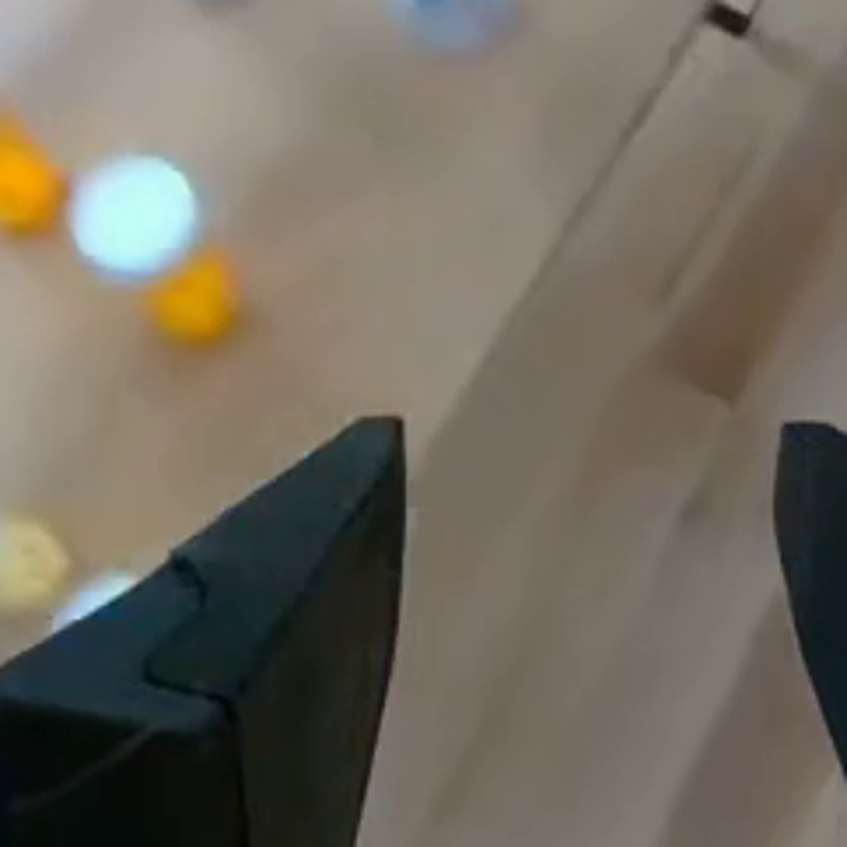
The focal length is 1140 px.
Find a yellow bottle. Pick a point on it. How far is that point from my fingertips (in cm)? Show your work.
Where the fingertips would meet: pixel (612, 477), depth ≈ 11.0 cm
Yellow bottle: pixel (138, 236), depth ≈ 23.7 cm
Forward = object depth - fingertip depth = 23.7 - 11.0 = 12.7 cm
Right of the fingertips ≈ -8.7 cm
Down from the fingertips ≈ -2.8 cm
Straight-line distance = √(forward² + right² + down²) = √(12.7² + (-8.7)² + (-2.8)²) = 15.6 cm
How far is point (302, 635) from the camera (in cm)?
6.7
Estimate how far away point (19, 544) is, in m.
0.27
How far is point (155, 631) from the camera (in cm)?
6.4
